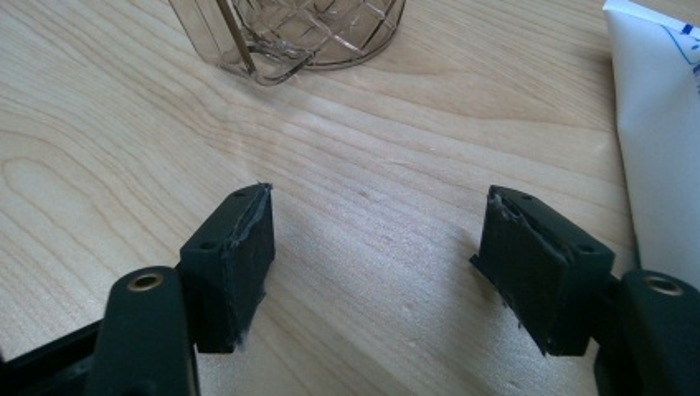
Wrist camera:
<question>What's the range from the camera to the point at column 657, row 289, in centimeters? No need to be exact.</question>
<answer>~6 centimeters</answer>
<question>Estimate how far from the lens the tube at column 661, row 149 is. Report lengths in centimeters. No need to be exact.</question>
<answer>~10 centimeters</answer>
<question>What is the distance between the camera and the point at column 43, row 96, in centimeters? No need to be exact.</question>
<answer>~14 centimeters</answer>
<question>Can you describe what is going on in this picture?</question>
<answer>An open gripper is held over a light wood-grain surface with nothing between its jaws. A see-through brownish container with a crisscross pattern is at the top, and part of a tube-like item shows along the right edge.</answer>
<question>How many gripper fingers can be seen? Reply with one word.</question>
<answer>Two</answer>
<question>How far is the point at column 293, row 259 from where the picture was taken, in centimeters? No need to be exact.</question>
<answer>~11 centimeters</answer>
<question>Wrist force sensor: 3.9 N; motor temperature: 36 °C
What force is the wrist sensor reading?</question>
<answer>The wrist force sensor reads 3.9 N.</answer>
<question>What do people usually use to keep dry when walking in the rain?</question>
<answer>An umbrella or a raincoat</answer>
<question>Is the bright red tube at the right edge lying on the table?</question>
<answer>The tube is white, not red.</answer>
